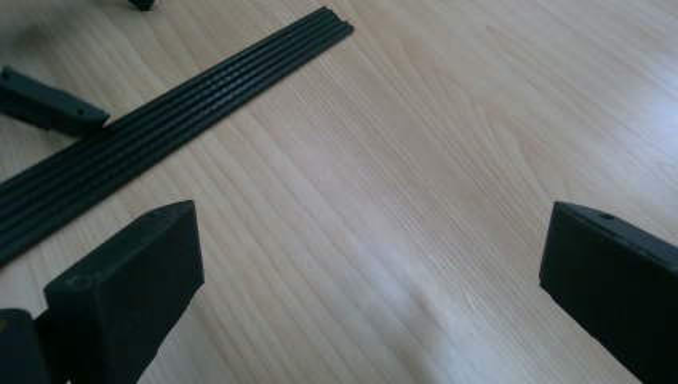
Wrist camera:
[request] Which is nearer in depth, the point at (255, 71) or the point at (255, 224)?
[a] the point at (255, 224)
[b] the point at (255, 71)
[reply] a
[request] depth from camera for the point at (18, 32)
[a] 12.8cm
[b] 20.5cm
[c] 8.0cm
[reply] b
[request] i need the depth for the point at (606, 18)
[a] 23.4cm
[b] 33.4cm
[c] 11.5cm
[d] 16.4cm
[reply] a
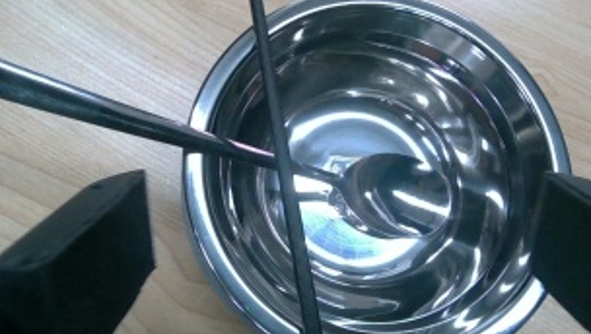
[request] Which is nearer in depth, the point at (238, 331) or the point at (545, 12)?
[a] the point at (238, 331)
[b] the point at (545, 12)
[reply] a
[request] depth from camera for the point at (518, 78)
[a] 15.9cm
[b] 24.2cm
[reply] a
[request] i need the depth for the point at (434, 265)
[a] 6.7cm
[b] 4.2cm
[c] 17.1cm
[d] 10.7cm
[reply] c
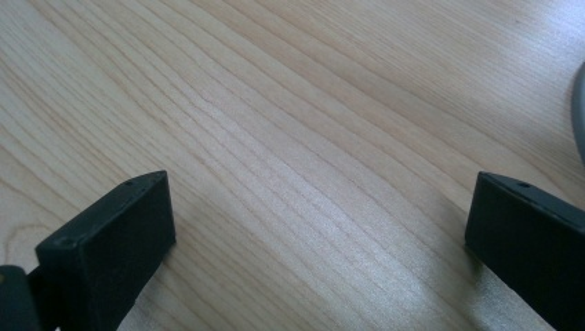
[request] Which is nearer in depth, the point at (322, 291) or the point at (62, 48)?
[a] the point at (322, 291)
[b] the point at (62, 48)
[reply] a
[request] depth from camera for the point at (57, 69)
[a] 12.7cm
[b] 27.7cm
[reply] a
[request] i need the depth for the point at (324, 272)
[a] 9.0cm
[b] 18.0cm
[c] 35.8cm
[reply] a
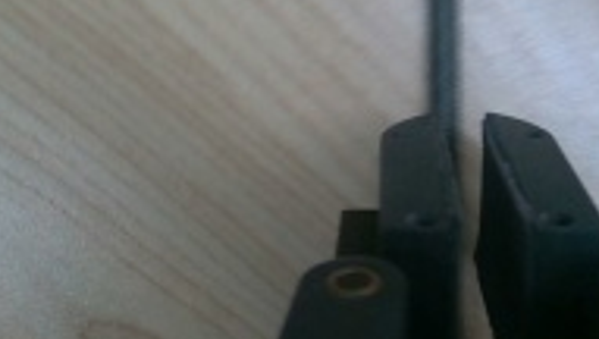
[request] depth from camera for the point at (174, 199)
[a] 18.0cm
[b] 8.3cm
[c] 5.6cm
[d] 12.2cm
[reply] d
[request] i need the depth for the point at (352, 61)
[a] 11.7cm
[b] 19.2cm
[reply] a
